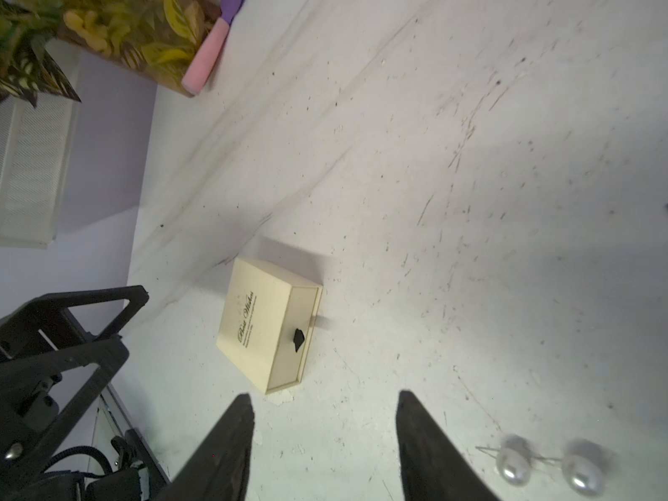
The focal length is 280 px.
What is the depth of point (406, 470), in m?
0.085
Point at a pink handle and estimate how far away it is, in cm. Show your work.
Location: (202, 65)
Opposite edges: (188, 91), (225, 21)
Apparent size = √((225 - 188)² + (91 - 21)²) = 79 px
True size ≈ 10.8 cm
Distance from the camera = focal length × true size / apparent size = 280 × 10.8 / 79 = 38.3 cm
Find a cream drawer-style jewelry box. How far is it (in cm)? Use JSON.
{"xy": [272, 298], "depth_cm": 21.8}
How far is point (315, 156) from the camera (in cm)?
25.8
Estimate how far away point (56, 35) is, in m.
0.354
